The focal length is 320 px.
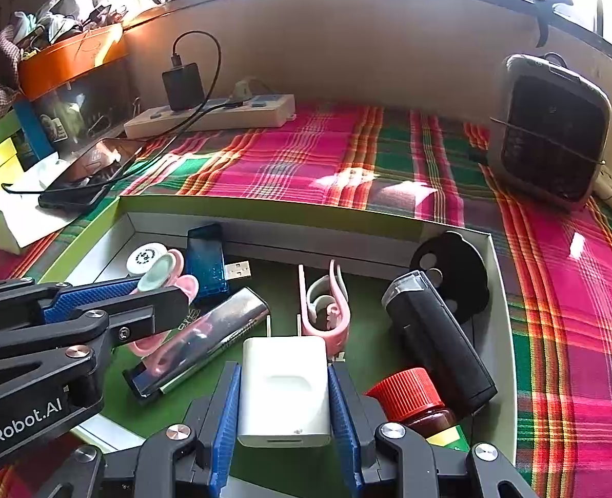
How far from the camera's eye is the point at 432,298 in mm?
126

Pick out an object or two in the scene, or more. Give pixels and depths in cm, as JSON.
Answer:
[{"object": "pink holder", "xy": [188, 286], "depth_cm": 13.4}, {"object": "red-capped bottle", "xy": [409, 395], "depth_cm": 9.6}, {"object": "charger", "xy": [286, 389], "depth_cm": 10.2}, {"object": "silver bar", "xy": [201, 343], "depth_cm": 13.4}, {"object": "black disc", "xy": [453, 266], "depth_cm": 14.2}, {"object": "black cylinder", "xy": [437, 338], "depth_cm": 11.3}]

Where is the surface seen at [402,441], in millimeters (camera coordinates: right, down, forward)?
(26, 49, 68)

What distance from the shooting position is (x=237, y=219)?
7.36 inches

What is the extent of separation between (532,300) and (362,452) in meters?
0.160

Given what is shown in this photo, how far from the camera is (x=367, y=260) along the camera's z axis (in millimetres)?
173

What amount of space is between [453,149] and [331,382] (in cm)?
31.3

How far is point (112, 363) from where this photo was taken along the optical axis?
136mm

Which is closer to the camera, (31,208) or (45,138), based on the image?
(31,208)

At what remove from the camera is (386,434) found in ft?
0.235

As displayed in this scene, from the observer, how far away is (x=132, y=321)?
4.03 inches

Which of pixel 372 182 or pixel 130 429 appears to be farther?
pixel 372 182

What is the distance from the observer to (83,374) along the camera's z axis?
65 millimetres

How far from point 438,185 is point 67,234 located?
1.120 ft

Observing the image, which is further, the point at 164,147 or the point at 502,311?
the point at 164,147

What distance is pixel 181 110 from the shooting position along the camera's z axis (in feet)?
1.321

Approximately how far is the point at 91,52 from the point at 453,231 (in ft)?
1.987

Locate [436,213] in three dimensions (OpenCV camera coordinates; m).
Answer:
(0.098, -0.028, 0.223)
